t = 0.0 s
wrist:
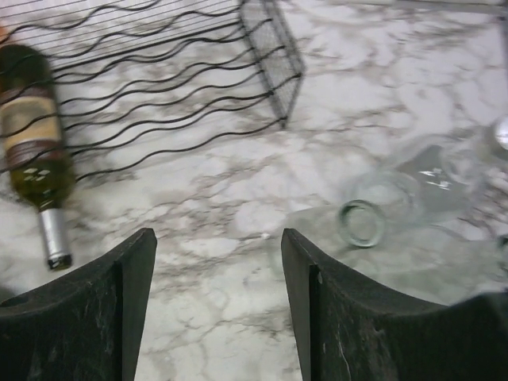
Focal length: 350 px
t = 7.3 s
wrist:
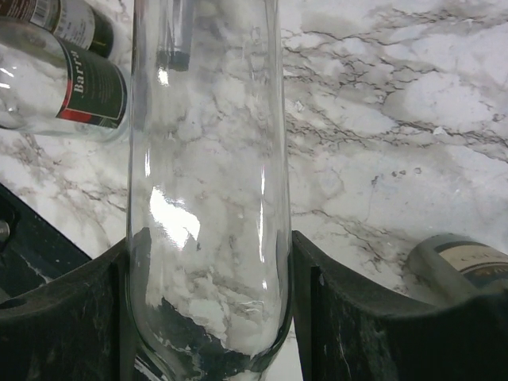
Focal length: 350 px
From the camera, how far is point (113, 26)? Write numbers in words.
Sixteen inches
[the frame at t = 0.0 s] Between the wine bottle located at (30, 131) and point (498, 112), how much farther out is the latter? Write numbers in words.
Six inches
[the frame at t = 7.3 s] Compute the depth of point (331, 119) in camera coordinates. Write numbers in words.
Thirteen inches
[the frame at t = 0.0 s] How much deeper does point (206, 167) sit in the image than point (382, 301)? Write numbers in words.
Sixteen inches
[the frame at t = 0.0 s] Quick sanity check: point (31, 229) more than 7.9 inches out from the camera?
Yep
